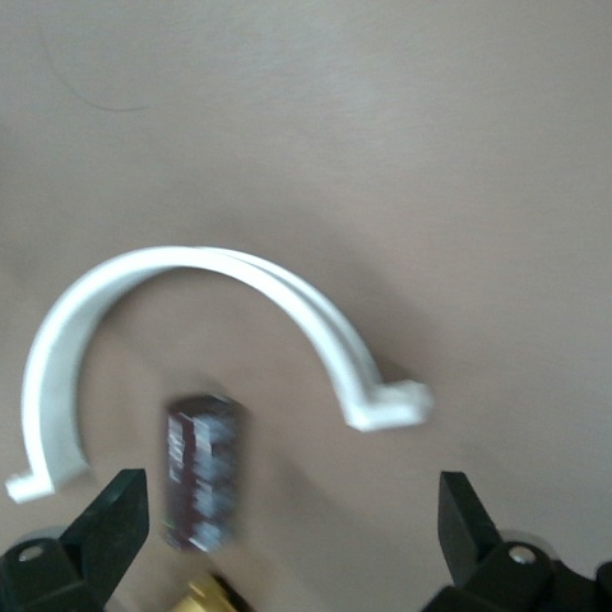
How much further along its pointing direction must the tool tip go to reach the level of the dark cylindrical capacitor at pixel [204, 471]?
Approx. 43mm.
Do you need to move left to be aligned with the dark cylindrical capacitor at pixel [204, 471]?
Yep.
